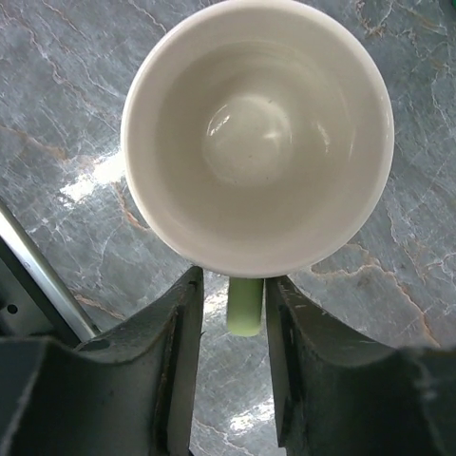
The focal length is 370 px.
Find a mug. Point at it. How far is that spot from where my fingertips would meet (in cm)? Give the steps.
Where the fingertips would meet: at (232, 278), depth ~ 14.9 cm
Mug: at (254, 64), depth ~ 13.1 cm
Ahead = object depth - fingertip depth = 13.1 - 14.9 = -1.8 cm
Right of the fingertips ~ 0.8 cm
Down from the fingertips ~ -7.8 cm
Total distance = sqrt(ahead**2 + right**2 + down**2) = sqrt((-1.8)**2 + 0.8**2 + (-7.8)**2) = 8.0 cm
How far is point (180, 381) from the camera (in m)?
0.088
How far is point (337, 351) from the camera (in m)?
0.070
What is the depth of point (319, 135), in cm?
14.1
